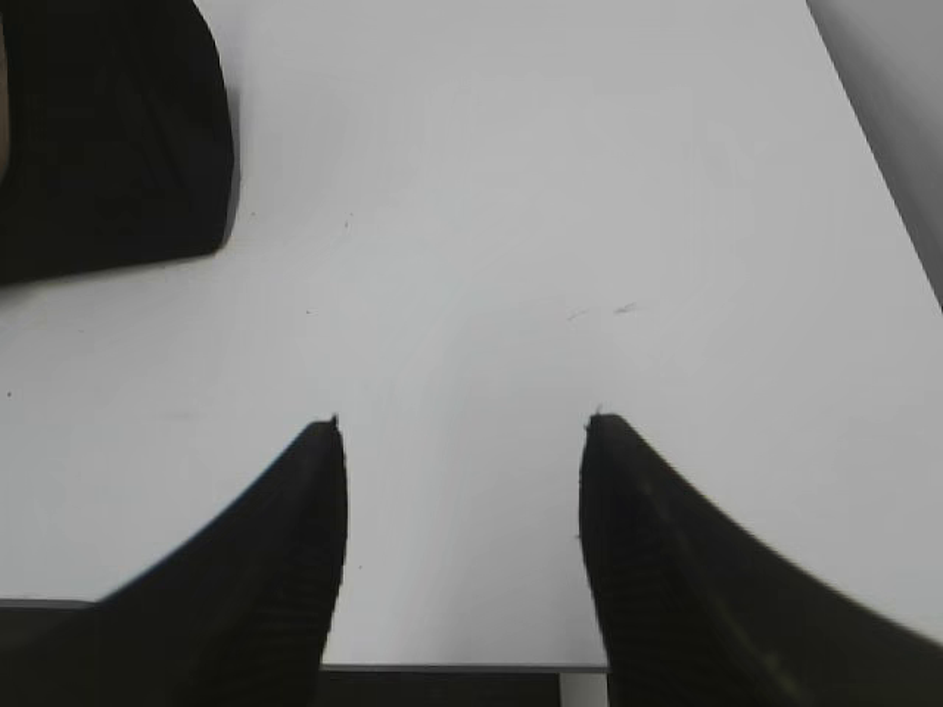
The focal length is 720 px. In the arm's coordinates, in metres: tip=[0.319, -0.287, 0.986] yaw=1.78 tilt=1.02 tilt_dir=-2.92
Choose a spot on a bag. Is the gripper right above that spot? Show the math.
Bag: at (111, 134)
Spot straight below the gripper: (464, 677)
Error right in the image ≈ -0.167 m
Error up in the image ≈ 0.229 m
Image right, in the arm's axes = (cos(yaw), sin(yaw)) = (cos(1.78), sin(1.78)) = (-0.208, 0.978)
Image up, in the arm's axes = (-sin(yaw), cos(yaw)) = (-0.978, -0.208)
Move = error right × image right + error up × image up = -0.167 × (-0.208, 0.978) + 0.229 × (-0.978, -0.208) = (-0.189, -0.211) m
Target = tip + move = (0.319, -0.287) + (-0.189, -0.211) = (0.130, -0.498) m
Distance to move = √((-0.189)² + (-0.211)²) = 0.283 m
Lined up (within 0.02 m)? 0.283 ≥ 0.02, so no
